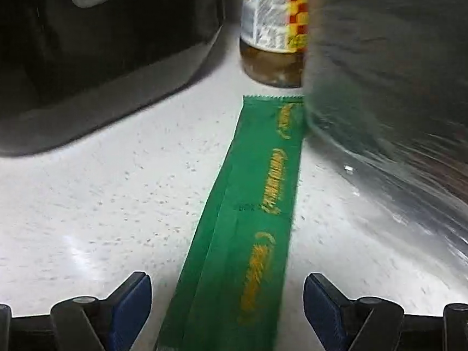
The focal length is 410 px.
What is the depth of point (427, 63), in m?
0.136
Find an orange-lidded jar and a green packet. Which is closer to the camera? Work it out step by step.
Orange-lidded jar: at (273, 46), depth ≈ 28.9 cm
Green packet: at (215, 344), depth ≈ 15.8 cm
Compare the depths: 15.8 < 28.9
Answer: green packet
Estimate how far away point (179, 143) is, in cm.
25.6
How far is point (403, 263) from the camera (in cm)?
18.2
